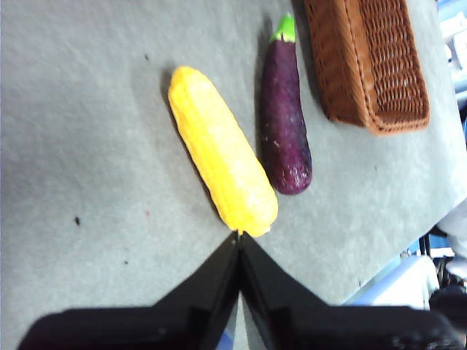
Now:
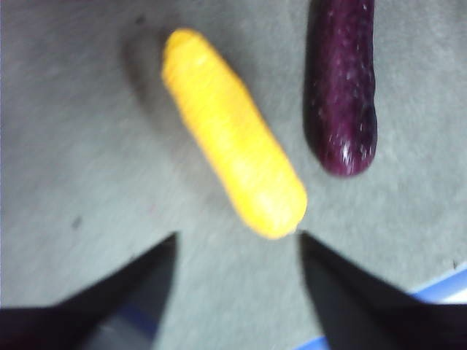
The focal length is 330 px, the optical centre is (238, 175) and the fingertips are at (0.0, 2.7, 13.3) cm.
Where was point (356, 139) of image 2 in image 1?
[302, 163]
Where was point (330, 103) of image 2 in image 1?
[283, 136]
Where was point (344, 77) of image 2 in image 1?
[289, 120]
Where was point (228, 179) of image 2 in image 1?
[223, 181]
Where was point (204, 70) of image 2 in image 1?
[208, 93]
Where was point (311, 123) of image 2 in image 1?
[265, 154]
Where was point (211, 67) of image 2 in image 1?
[213, 92]
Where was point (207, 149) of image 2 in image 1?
[204, 157]
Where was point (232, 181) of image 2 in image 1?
[228, 181]
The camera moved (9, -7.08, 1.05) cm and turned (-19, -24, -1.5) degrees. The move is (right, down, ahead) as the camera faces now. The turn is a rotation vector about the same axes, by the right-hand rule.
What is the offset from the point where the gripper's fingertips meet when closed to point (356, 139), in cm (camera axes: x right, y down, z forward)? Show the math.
In image 1: (302, 163)
Lens distortion: small
Without the rotation = (302, 163) rotated by (19, 24, 1.5) degrees = (485, 35)
Parallax in x = 485 − 356 = 129 px
Pixels from centre = 485 − 238 = 247 px
Depth = (focal length × move right − pixels from centre × move ahead) / parallax = (330 × 9 − 247 × 1.05) / 129 = (2970 − 259.35) / 129 = 2710.65 / 129 = 21.0 cm
Right of the camera = (x − centre x) × depth / focal length = (356 − 238) × 21.0 / 330 = 7.5 cm
Down from the camera = (y − centre y) × depth / focal length = (139 − 175) × 21.0 / 330 = -2.3 cm
Offset = (right, down, depth) − fingertips = (7.5, -2.3, 21.0) − (0.0, 2.7, 13.3) = (7.5, -5.0, 7.7) cm
Between the fingers? no
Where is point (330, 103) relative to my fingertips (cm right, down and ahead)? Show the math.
In image 1: (283, 136)
Lens distortion: small
Without the rotation = (283, 136) rotated by (19, 24, 1.5) degrees = (462, -1)
Parallax in x = 462 − 330 = 132 px
Pixels from centre = 462 − 238 = 224 px
Depth = (focal length × move right − pixels from centre × move ahead) / parallax = (330 × 9 − 224 × 1.05) / 132 = (2970 − 235.2) / 132 = 2734.8 / 132 = 20.7 cm
Right of the camera = (x − centre x) × depth / focal length = (330 − 238) × 20.7 / 330 = 5.8 cm
Down from the camera = (y − centre y) × depth / focal length = (103 − 175) × 20.7 / 330 = -4.5 cm
Offset = (right, down, depth) − fingertips = (5.8, -4.5, 20.7) − (0.0, 2.7, 13.3) = (5.8, -7.2, 7.4) cm
Between the fingers? no
